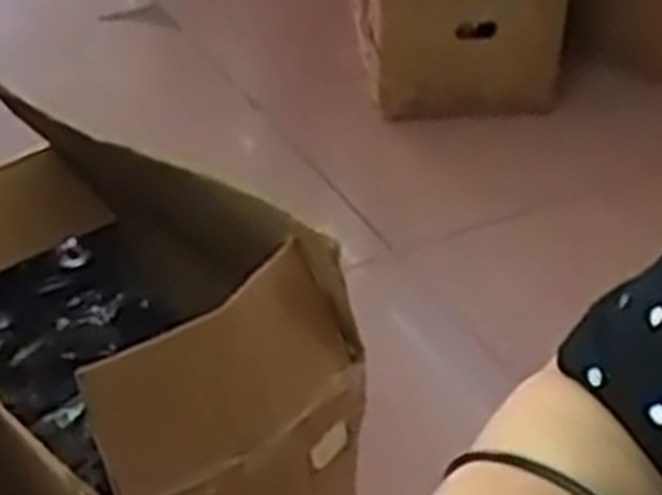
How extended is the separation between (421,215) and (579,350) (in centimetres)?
151.0

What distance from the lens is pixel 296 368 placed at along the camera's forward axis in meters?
1.068

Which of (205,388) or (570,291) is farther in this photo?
(570,291)

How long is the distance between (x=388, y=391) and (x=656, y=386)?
4.814ft

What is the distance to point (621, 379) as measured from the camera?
375 millimetres

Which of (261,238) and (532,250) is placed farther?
(532,250)

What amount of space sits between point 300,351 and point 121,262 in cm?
51.7

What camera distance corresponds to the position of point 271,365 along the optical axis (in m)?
1.039

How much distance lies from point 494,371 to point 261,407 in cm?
90.9

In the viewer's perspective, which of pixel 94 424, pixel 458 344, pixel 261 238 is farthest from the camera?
pixel 458 344

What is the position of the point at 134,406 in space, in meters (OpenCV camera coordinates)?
(-0.162, 0.132, 0.951)

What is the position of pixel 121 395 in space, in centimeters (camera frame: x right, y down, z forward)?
(-17.0, 12.2, 94.0)

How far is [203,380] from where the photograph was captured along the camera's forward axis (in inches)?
38.79

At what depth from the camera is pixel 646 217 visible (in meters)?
1.941

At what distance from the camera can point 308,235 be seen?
1081 millimetres

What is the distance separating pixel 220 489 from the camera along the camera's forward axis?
1031 millimetres

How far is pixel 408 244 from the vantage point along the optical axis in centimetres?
185.5

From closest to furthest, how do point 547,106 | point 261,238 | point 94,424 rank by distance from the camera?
point 94,424, point 261,238, point 547,106

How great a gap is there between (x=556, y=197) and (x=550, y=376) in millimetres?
1509

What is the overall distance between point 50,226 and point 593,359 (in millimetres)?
1054

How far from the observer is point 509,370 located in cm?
189.6

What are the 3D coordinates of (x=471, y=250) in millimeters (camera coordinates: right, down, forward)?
(213, 6, 1861)

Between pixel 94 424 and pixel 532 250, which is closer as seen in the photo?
pixel 94 424
